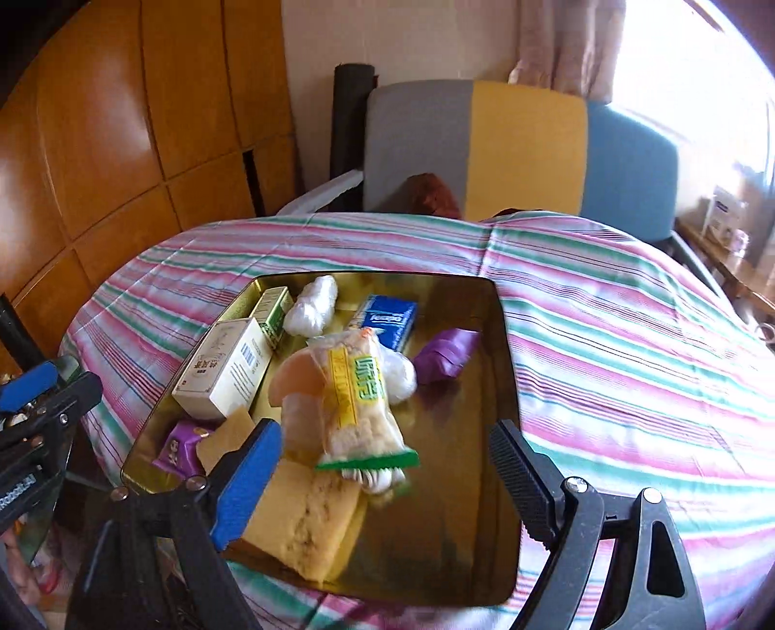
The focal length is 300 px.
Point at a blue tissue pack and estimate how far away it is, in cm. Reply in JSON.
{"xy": [390, 318], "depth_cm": 27.8}
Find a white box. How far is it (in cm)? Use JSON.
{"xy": [225, 369], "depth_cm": 21.8}
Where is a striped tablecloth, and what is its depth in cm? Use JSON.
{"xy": [630, 349], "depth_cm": 27.5}
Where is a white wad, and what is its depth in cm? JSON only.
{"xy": [310, 303], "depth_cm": 28.6}
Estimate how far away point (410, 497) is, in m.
0.191
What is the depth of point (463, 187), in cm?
85.6
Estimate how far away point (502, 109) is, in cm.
67.1
